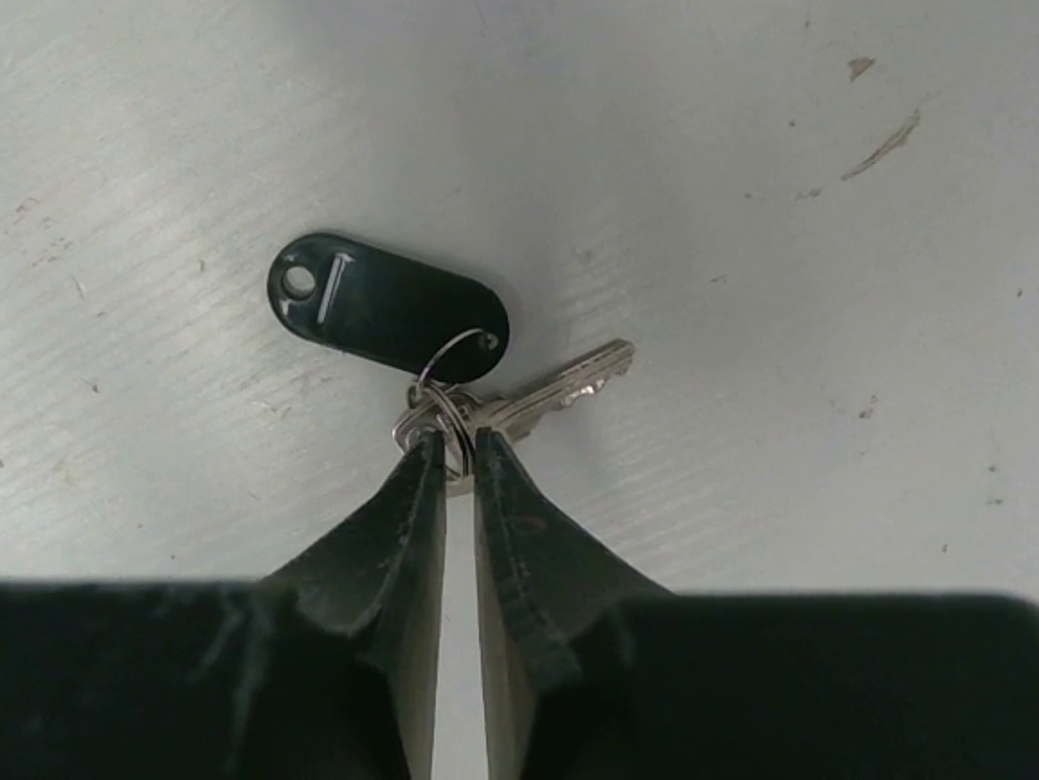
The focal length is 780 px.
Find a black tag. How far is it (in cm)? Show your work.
Position in the image: (361, 301)
Edges: (270, 270), (504, 347)
Span in pixels = sqrt((504 - 270)^2 + (347 - 270)^2) = 246 px
Actual span ≈ 4.8 cm
Distance = focal length * actual span / span in pixels = 780 * 4.8 / 246 = 15.2 cm
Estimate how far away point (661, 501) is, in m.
0.17
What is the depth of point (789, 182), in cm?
14.9
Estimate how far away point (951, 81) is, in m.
0.14
